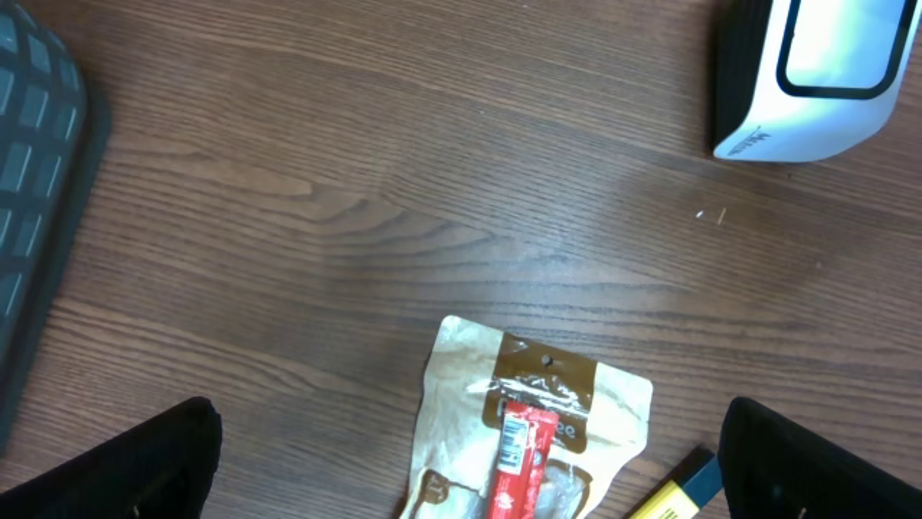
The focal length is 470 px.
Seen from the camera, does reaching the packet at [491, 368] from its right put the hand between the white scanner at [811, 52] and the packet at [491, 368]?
yes
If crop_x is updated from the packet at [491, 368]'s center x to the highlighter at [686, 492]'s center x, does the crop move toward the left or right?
right
